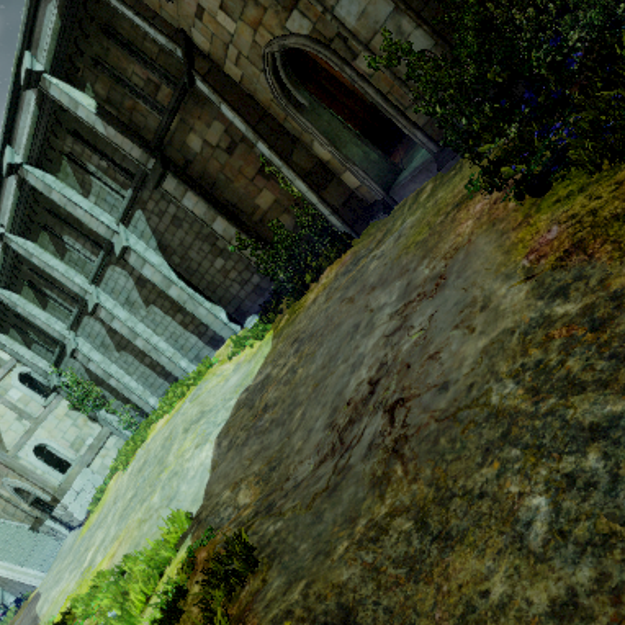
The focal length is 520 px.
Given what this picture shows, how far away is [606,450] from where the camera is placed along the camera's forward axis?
2.96m

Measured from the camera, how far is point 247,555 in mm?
4928

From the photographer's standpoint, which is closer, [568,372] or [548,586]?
[548,586]

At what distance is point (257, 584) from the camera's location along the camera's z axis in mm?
4686

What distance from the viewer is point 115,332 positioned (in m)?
21.4

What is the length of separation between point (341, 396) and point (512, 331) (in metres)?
2.79

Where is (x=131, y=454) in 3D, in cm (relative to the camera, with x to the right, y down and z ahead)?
(-721, 562, 2023)

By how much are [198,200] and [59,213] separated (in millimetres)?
6417

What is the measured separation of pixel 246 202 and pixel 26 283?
12.0 m

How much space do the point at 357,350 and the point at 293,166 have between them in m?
6.24

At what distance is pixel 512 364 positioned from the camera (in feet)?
13.6

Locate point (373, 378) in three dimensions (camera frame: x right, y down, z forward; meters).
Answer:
(0.70, 0.78, 6.22)

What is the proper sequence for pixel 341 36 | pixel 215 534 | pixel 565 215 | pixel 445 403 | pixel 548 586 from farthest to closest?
pixel 341 36, pixel 215 534, pixel 565 215, pixel 445 403, pixel 548 586

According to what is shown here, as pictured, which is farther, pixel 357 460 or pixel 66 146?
pixel 66 146

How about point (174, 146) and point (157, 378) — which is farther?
point (157, 378)

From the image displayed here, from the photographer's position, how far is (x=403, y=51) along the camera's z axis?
8451mm

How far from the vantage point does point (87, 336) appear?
22335mm

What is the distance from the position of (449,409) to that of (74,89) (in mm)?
14962

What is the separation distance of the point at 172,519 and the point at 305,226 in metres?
9.23

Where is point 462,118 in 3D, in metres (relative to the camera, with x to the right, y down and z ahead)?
(2.29, -3.01, 8.35)

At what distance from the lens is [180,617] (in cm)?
530

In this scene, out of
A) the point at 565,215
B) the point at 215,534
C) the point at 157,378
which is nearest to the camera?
the point at 565,215

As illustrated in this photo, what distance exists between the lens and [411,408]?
5.03 metres
